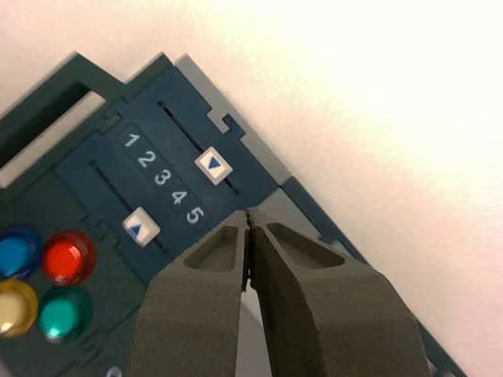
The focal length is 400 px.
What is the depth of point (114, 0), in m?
0.34
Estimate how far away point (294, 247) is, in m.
0.10
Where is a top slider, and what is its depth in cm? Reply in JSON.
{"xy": [214, 165], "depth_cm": 23.2}
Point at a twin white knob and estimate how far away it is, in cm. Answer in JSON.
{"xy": [141, 229], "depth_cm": 22.3}
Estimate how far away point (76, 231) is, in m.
0.24
